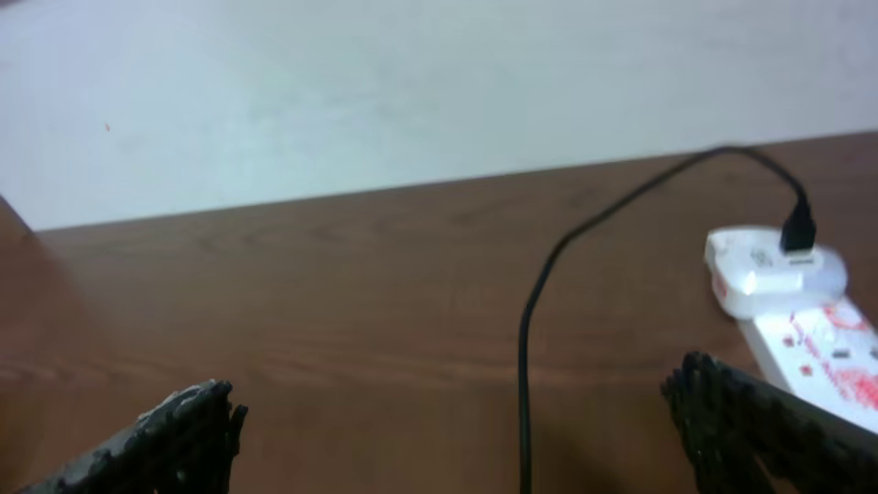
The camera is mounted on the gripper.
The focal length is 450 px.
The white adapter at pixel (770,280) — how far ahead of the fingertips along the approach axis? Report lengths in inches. About 7.1 inches
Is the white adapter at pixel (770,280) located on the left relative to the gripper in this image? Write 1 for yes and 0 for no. 0
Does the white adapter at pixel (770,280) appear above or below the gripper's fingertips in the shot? Above
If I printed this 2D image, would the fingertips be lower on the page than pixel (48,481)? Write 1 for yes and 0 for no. 0
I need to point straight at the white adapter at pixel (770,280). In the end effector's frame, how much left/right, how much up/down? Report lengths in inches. Right 8.5 inches, down 2.7 inches
